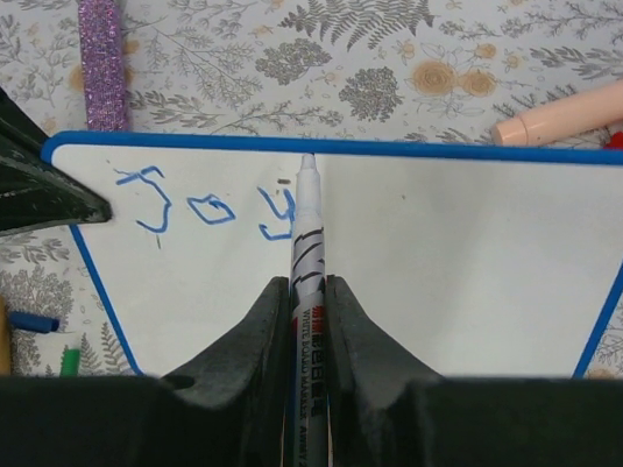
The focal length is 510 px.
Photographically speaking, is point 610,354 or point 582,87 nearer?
point 610,354

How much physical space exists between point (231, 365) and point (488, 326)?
18.7 cm

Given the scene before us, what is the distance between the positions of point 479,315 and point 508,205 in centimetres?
6.7

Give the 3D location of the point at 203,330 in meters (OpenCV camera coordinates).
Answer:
(-0.069, 0.061, 0.321)

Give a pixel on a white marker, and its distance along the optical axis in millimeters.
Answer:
[308,233], 151 millimeters

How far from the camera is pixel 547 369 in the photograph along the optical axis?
259 millimetres

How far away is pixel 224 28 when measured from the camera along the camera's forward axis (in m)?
0.53

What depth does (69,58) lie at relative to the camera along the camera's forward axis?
21.28 inches

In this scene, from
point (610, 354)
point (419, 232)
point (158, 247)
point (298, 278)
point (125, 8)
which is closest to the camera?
point (298, 278)

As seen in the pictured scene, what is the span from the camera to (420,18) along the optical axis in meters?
0.50

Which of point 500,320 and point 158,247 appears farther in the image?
point 158,247

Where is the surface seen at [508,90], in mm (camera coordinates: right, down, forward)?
(179, -131, 456)

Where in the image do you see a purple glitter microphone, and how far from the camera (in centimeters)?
[104, 52], 48.8 centimeters

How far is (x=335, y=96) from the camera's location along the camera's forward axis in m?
0.48

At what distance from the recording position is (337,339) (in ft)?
0.32

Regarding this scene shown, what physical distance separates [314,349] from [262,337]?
25mm

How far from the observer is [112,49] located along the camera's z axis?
0.49m

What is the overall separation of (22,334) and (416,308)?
0.36 m

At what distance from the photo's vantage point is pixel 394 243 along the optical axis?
0.690ft
